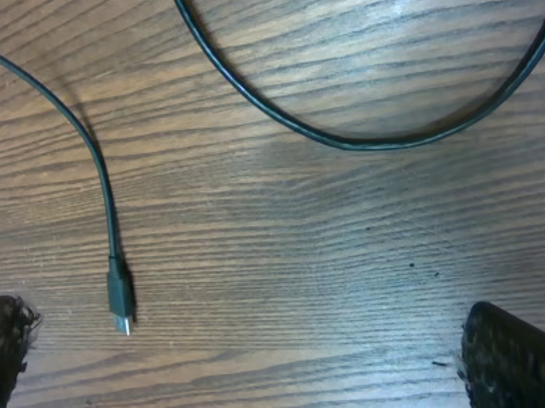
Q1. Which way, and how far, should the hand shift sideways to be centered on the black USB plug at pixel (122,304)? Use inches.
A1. left 3 inches

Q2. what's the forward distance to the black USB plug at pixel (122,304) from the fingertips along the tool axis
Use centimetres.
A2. 13 centimetres

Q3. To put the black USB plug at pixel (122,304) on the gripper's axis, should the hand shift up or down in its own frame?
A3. down

